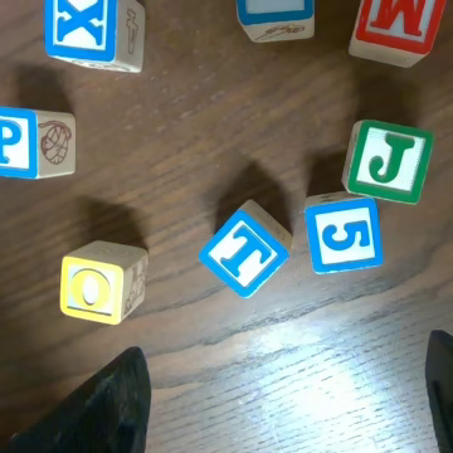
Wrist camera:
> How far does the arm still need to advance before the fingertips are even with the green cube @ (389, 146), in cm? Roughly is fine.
9
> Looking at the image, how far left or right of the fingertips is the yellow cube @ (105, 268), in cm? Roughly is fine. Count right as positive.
-8
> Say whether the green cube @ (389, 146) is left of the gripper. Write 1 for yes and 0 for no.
0
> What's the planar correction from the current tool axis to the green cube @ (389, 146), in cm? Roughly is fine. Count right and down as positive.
5, -3
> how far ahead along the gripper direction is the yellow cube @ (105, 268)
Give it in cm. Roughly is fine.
9
